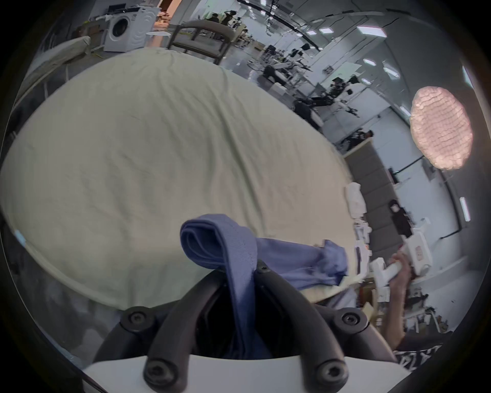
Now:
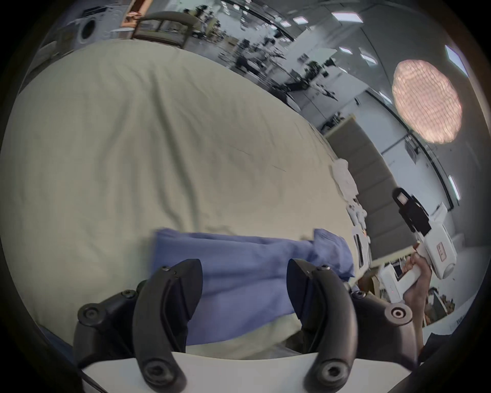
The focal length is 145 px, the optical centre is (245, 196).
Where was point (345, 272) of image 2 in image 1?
[341, 271]
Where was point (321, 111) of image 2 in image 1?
[342, 126]
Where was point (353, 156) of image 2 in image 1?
[366, 178]
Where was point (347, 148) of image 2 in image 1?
[361, 170]
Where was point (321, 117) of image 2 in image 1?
[342, 133]
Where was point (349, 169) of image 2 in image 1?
[361, 190]
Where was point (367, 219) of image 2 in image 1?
[371, 235]
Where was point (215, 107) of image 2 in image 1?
[264, 144]
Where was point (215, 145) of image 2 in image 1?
[268, 179]
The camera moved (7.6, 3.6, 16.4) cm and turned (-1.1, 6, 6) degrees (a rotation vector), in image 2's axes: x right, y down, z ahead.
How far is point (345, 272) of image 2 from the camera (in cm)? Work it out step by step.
In image 1: (341, 271)
Lens distortion: too large to triangulate
Depth ~ 25.0 cm
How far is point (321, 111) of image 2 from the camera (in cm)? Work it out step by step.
In image 1: (342, 126)
Lens distortion: too large to triangulate
Depth ~ 247.8 cm
